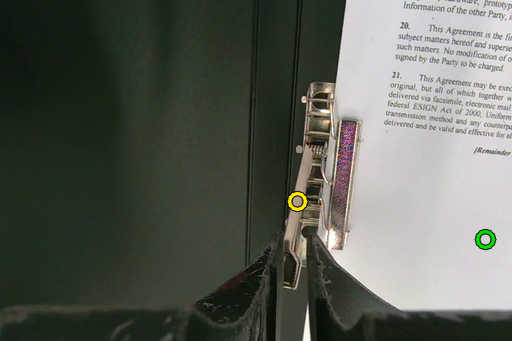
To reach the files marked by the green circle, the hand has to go right.
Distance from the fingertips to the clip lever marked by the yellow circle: 29 mm.
